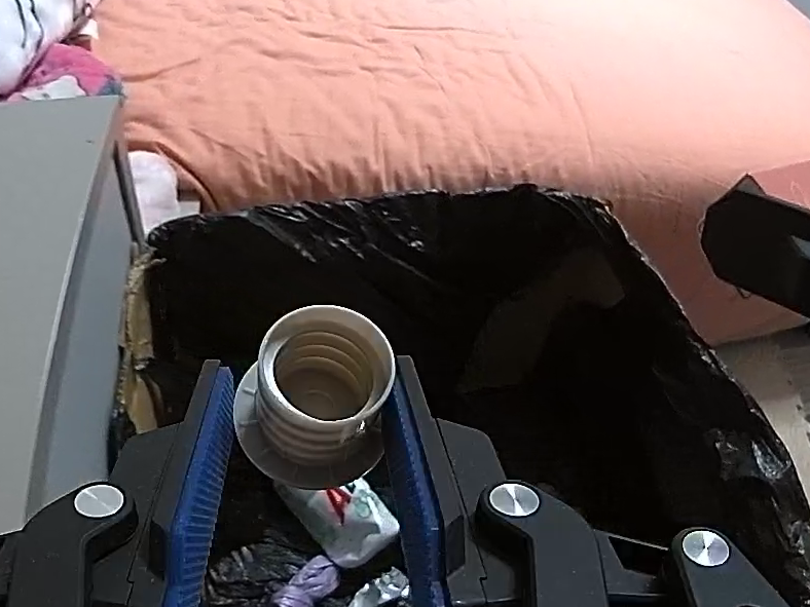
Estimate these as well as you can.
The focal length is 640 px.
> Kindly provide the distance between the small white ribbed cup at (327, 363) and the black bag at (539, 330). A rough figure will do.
approx 42 centimeters
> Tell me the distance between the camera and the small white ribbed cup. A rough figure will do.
Maybe 12 centimeters.
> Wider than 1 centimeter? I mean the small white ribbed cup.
Yep
